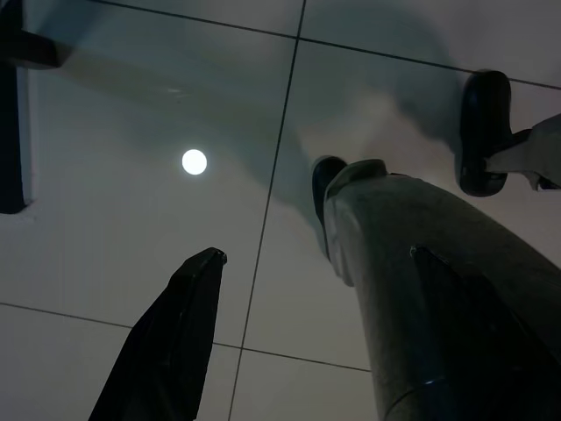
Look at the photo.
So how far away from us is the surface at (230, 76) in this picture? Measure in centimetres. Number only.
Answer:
55.0
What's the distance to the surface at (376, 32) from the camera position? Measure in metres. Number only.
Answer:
0.531
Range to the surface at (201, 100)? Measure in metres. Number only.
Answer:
0.560
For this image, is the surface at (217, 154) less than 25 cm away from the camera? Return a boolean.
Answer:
false
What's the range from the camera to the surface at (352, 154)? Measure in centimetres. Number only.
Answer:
57.9
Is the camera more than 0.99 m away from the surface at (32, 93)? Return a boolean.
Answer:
false
